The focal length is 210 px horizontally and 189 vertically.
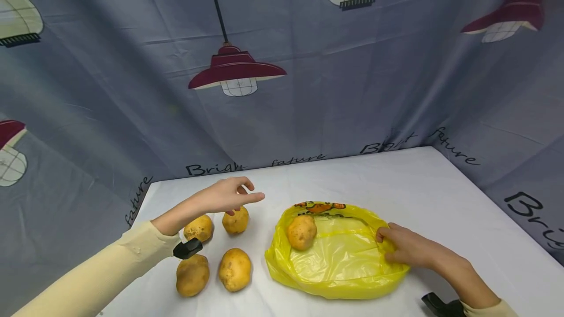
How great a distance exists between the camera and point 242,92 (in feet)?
1.538

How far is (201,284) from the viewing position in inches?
17.48

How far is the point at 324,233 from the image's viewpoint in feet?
1.752

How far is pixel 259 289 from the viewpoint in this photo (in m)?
0.456

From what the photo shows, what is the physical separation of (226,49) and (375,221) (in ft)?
1.716

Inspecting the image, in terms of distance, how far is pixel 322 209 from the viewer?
54.4 cm

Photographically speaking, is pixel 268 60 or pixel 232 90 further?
pixel 232 90

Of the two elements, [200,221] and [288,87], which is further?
[200,221]

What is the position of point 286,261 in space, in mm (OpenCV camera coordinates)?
(24, 239, 437)

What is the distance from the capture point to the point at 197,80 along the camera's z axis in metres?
0.433

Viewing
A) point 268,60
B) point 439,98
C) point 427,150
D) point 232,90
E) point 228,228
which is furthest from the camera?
point 427,150

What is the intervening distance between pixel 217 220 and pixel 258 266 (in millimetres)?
188

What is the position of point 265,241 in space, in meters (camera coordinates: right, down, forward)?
(-0.027, 0.236, 0.531)

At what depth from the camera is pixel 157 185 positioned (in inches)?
28.15

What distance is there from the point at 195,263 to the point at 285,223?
223 millimetres

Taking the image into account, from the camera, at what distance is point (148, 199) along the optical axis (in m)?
0.672

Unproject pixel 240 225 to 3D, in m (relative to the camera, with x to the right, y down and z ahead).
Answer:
(-0.091, 0.191, 0.539)

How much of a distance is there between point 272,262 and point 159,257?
0.783 ft

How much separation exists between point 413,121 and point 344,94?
0.292m

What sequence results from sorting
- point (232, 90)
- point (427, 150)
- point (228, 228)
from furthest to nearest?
point (427, 150) → point (228, 228) → point (232, 90)

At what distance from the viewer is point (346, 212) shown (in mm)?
531

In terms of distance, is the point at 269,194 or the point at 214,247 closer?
the point at 214,247

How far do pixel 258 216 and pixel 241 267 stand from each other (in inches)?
6.51
